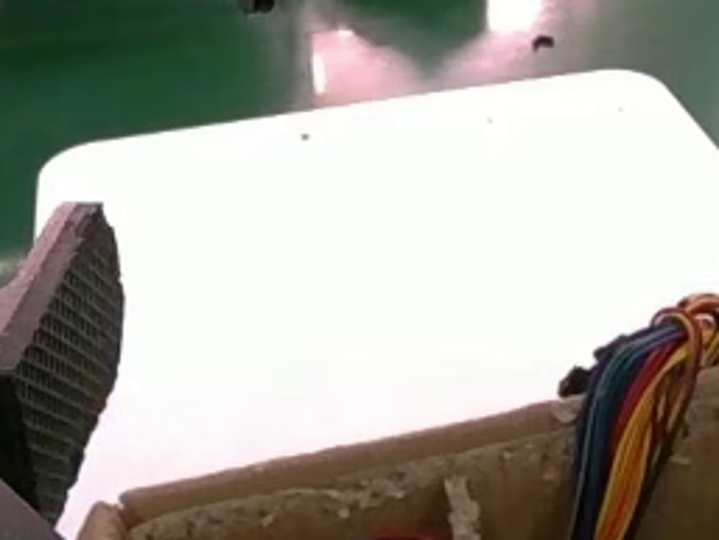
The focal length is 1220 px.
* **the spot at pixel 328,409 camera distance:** 81.9 cm
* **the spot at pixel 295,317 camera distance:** 89.6 cm
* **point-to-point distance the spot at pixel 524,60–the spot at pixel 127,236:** 180.8 cm
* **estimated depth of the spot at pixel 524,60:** 265.7 cm
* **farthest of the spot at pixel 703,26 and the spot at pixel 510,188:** The spot at pixel 703,26
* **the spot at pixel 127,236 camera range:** 99.0 cm
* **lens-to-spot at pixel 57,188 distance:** 105.6 cm
